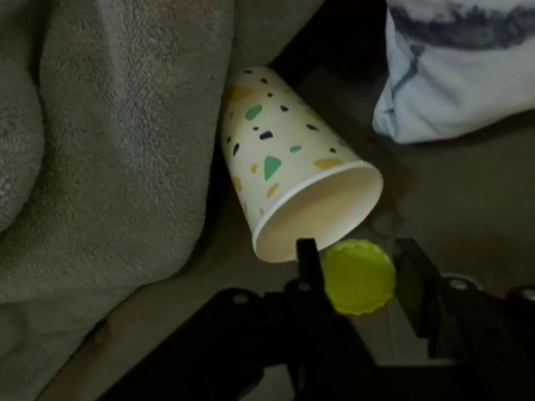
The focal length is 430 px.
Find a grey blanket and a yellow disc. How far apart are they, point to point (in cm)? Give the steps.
Grey blanket: at (62, 89), depth ~ 22.1 cm
Yellow disc: at (356, 262), depth ~ 16.4 cm
Offset across the image ~ 16.4 cm
Depth offset = 22.1 - 16.4 = 5.7 cm
Total distance = sqrt(offset across the image**2 + depth offset**2) = sqrt(16.4**2 + 5.7**2) = 17.4 cm
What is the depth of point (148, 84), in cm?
21.3
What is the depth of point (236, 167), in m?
0.261
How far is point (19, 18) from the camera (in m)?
0.208
